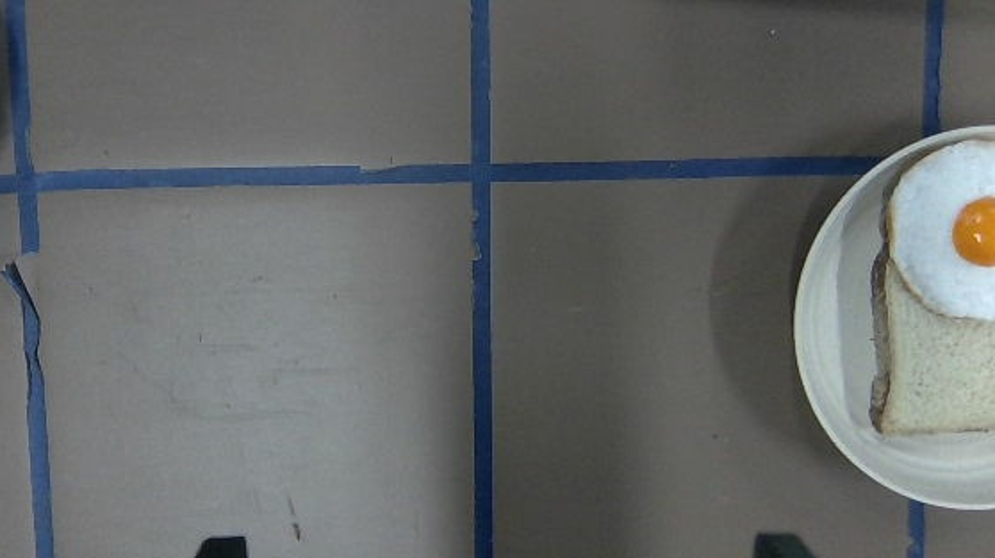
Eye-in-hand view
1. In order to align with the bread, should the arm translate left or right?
Right
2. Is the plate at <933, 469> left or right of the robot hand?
Right
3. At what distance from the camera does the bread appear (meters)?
0.432 meters
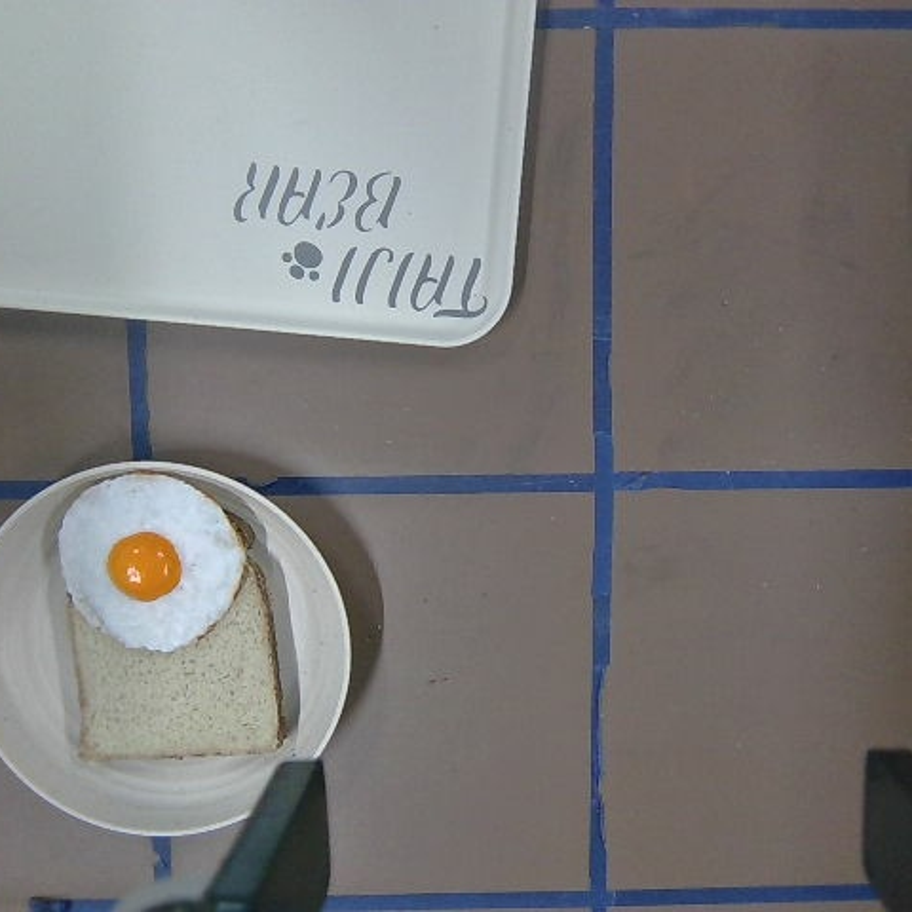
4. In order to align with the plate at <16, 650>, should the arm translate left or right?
Left
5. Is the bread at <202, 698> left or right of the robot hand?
Left
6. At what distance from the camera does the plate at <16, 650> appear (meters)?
0.467 meters
